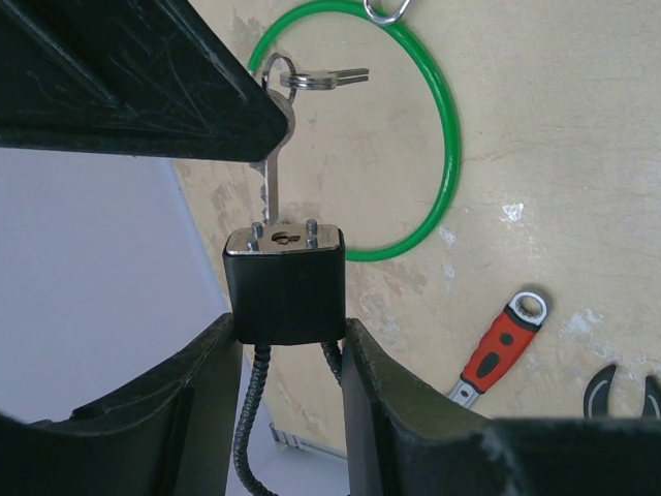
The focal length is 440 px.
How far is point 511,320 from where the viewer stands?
0.401 meters

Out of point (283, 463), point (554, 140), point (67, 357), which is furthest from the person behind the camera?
point (283, 463)

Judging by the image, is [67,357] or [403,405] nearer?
[403,405]

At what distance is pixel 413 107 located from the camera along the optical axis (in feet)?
1.331

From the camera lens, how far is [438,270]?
45.1cm

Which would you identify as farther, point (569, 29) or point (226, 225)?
point (226, 225)

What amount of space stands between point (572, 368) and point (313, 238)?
36.8 centimetres

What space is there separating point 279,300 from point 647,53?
0.306 metres

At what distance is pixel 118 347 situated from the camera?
672mm

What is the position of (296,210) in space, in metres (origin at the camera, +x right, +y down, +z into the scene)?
(-0.043, -0.047, 0.558)

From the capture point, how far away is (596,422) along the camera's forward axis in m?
0.034

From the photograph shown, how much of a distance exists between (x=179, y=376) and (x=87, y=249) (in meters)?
0.658

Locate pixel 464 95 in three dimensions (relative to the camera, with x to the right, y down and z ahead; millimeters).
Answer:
(111, -127, 373)

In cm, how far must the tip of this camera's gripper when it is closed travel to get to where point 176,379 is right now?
6.3

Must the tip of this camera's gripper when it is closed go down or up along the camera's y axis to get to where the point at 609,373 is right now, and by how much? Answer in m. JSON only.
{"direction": "down", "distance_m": 0.077}

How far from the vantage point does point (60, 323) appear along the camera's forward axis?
2.032 ft

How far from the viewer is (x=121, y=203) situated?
2.286 ft

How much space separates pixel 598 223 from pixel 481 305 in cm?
13.1

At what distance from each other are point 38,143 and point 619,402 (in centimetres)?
44.6

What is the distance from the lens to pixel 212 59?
0.299 ft

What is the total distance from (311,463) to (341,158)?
57.4 centimetres

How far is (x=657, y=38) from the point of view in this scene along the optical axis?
282 millimetres

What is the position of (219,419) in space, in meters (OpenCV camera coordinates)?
(-0.026, 0.040, 0.103)

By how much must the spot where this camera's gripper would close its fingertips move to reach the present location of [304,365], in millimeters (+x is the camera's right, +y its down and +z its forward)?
(-28, 153, 526)

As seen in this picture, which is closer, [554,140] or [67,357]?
[554,140]

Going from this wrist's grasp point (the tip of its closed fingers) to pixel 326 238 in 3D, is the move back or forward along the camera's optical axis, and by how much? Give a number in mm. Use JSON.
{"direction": "back", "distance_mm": 26}

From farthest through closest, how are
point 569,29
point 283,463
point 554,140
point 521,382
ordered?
1. point 283,463
2. point 521,382
3. point 554,140
4. point 569,29
